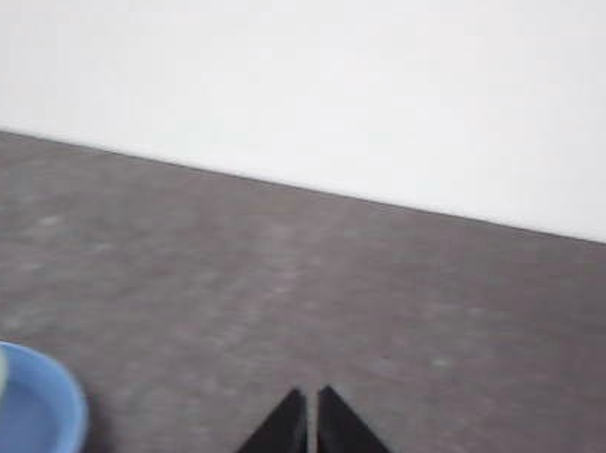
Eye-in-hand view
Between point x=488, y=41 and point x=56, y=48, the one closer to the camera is point x=488, y=41.
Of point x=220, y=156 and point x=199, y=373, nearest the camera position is point x=199, y=373.
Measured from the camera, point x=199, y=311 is 55.4 cm away.
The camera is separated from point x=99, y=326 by 52.5 cm.
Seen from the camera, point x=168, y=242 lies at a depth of 66.0 cm.
